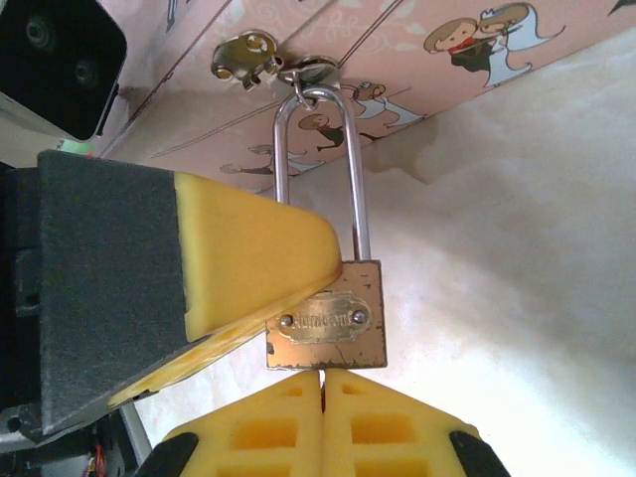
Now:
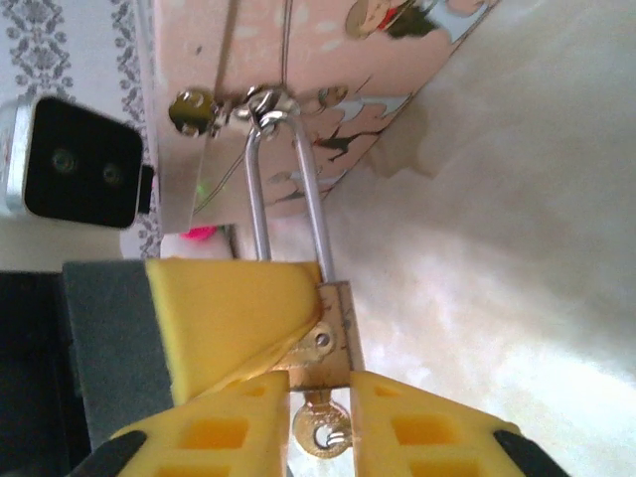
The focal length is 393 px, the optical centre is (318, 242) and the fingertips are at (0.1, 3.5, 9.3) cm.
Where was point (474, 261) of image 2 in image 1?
[450, 267]
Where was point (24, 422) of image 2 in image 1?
out of view
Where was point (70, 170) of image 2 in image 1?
[42, 47]
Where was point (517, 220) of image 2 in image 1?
[506, 239]
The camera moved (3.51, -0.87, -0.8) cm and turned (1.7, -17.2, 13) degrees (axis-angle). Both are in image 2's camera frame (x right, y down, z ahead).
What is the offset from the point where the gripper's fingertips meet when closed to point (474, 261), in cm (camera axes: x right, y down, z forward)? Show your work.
In image 1: (450, 267)
Lens distortion: small
Without the rotation = (450, 267) rotated by (-1.7, 17.2, -13) degrees = (605, 233)
Parallax in x = 605 - 474 = 131 px
Pixels from centre = 605 - 318 = 287 px
Depth = (focal length · move right - pixels from centre · move ahead) / parallax = (393 · 3.51 - 287 · (-0.8)) / 131 = (1379.43 - (-229.6)) / 131 = 1609.03 / 131 = 12.3 cm
Right of the camera = (x - centre x) · depth / focal length = (474 - 318) · 12.3 / 393 = 4.9 cm
Down from the camera = (y - centre y) · depth / focal length = (261 - 242) · 12.3 / 393 = 0.6 cm
From the fingertips = (right, down, depth) - fingertips = (4.9, 0.6, 12.3) - (0.1, 3.5, 9.3) = (4.8, -2.9, 3.0) cm
Would closing now pinch that exact spot? no
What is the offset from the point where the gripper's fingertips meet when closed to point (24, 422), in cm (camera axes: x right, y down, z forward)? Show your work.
In image 1: out of view, so can't triangulate
Estimated depth ≈ 10.3 cm
Right of the camera = (x - centre x) · depth / focal length = (24 - 318) · 10.3 / 393 = -7.7 cm
Down from the camera = (y - centre y) · depth / focal length = (422 - 242) · 10.3 / 393 = 4.7 cm
From the fingertips = (right, down, depth) - fingertips = (-7.7, 4.7, 10.3) - (0.1, 3.5, 9.3) = (-7.8, 1.2, 1.0) cm
Would closing now pinch that exact spot? no
